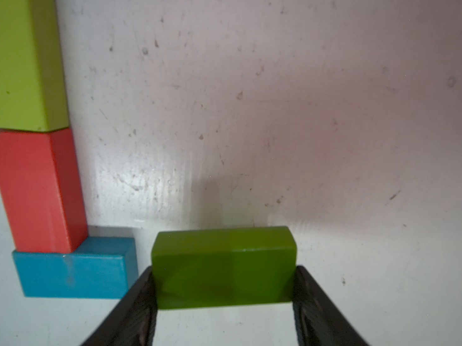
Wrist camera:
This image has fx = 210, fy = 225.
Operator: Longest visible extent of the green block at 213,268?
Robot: 61 millimetres
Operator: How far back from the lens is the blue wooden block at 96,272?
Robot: 117 millimetres
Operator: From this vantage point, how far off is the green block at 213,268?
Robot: 89 millimetres
